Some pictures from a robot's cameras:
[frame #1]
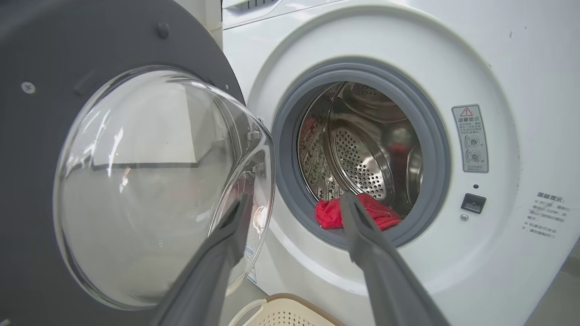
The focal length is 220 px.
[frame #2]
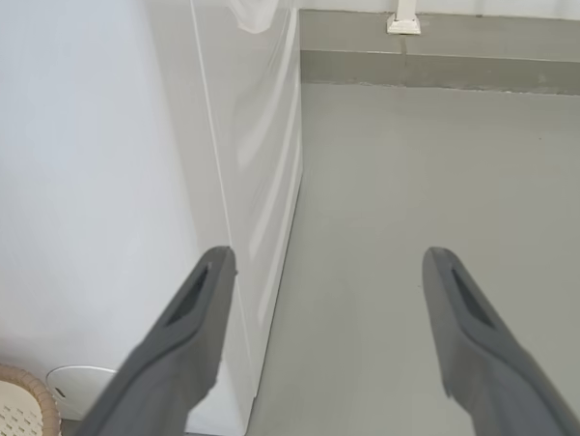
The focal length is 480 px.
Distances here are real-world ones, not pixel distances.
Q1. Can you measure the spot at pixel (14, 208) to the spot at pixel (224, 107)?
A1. 12.4 centimetres.

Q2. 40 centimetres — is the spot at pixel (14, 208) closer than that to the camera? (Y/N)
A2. Y.

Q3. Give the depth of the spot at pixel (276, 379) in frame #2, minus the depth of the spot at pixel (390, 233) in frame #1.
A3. 13.3 centimetres.

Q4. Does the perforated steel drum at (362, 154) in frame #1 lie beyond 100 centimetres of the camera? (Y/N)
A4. N.

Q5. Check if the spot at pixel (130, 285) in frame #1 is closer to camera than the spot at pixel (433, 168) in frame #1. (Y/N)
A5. Y.

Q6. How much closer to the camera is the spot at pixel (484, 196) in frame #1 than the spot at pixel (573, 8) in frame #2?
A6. 69.8 centimetres.

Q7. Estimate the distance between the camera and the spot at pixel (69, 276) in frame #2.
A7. 28.5 centimetres.

